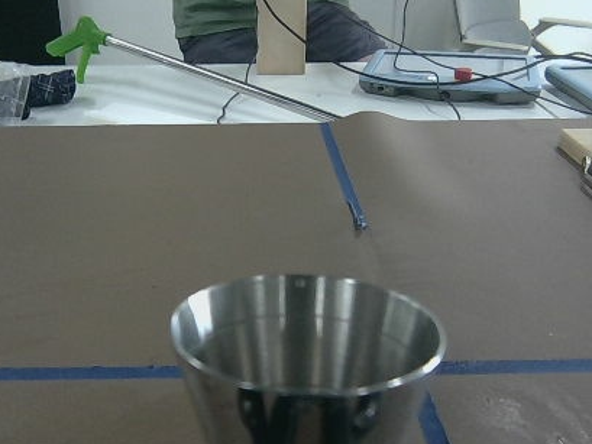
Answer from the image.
[request] What is the direct line distance between the spot at 359,96 and the spot at 504,239? [centimeters]
[reply] I get 71.3 cm.
[request] Depth estimate for the spot at 359,96, please. [centimeters]
[reply] It's about 116.1 cm away.
[request] Depth estimate for the spot at 504,239, please. [centimeters]
[reply] It's about 48.7 cm away.
[request] Say whether the spot at 562,440 sits closer to the lens than the spot at 537,174 does.
[reply] Yes
